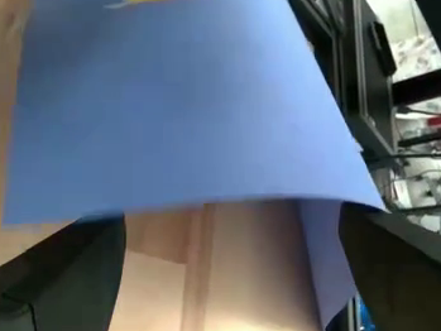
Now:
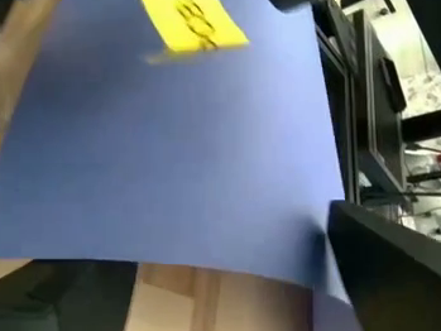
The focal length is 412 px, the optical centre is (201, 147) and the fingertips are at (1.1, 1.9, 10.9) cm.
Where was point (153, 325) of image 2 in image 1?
[145, 295]
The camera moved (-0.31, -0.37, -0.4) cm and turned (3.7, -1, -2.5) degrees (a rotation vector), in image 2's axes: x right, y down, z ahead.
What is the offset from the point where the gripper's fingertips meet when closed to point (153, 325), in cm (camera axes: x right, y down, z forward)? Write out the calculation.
In image 1: (145, 295)
Lens distortion: small
Without the rotation = (145, 295) rotated by (-3.7, 1, 2.5) degrees = (144, 323)
Parallax in x = 144 − 153 = -9 px, too small to triangulate
Depth ≈ 17.7 cm
Right of the camera = (x − centre x) × depth ÷ focal length = (153 − 201) × 17.7 ÷ 412 = -2.1 cm
Down from the camera = (y − centre y) × depth ÷ focal length = (325 − 147) × 17.7 ÷ 412 = 7.6 cm
Offset = (right, down, depth) − fingertips = (-2.1, 7.6, 17.7) − (1.1, 1.9, 10.9) = (-3.2, 5.7, 6.8) cm
Between the fingers? no
